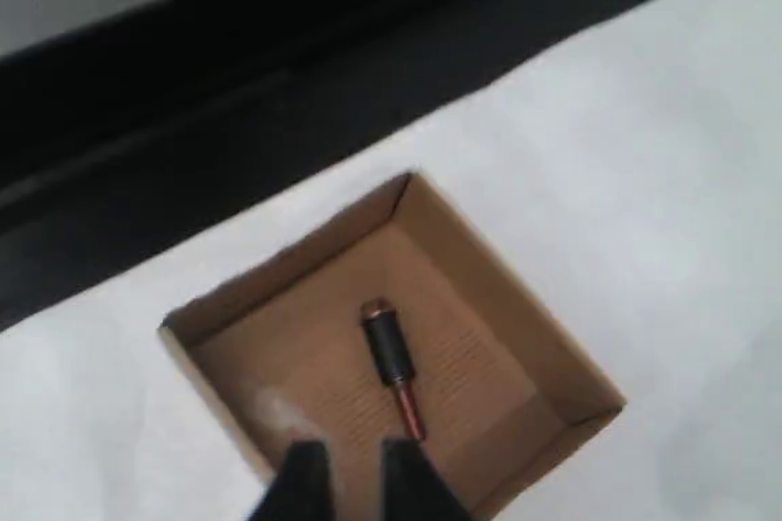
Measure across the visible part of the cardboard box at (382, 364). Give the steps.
Real size ~ 16.9 cm
Edge pixels: (288, 246), (499, 510)
Size in the image = sqrt((499 - 288)**2 + (510 - 246)**2) = 338 px
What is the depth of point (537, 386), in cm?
38.4
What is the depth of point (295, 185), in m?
0.41
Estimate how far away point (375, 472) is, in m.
0.36
